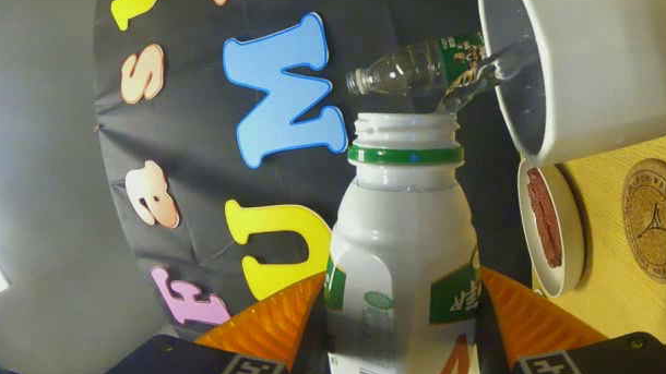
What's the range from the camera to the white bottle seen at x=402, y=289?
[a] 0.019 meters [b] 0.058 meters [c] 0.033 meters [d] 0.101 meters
d
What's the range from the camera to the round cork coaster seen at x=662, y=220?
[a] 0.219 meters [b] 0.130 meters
b
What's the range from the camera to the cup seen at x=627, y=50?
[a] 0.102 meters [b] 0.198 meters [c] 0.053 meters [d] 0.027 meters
c
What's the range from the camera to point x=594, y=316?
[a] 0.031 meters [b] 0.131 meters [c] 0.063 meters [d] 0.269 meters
d
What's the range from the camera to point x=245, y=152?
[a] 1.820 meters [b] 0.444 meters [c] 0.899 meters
c
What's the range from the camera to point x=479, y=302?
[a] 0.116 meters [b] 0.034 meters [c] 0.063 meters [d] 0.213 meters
a
